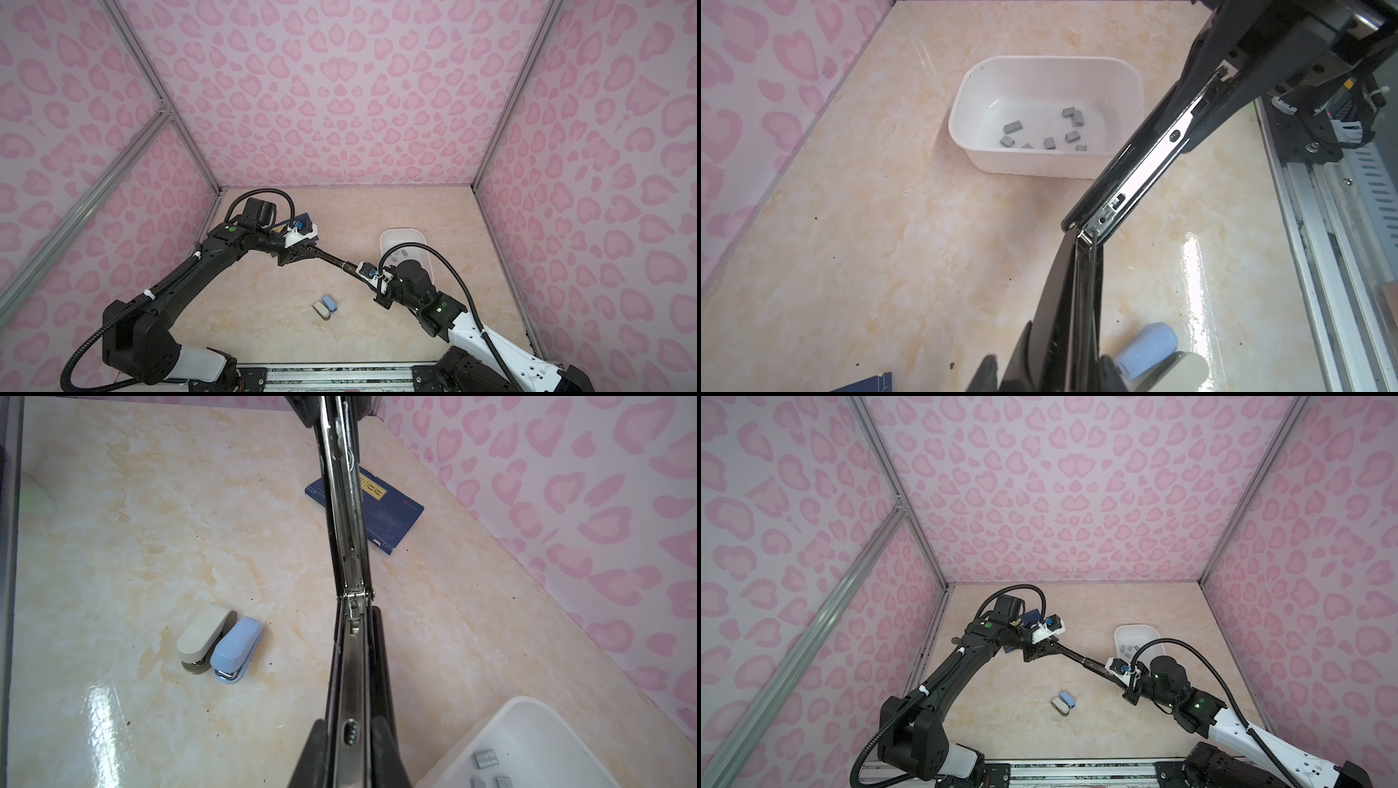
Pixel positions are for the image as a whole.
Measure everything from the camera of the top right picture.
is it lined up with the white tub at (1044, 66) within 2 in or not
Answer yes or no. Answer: No.
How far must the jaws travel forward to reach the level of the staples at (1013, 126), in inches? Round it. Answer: About 14 in.
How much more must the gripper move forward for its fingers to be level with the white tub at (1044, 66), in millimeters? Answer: About 382 mm.
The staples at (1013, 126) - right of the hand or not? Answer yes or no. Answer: No.
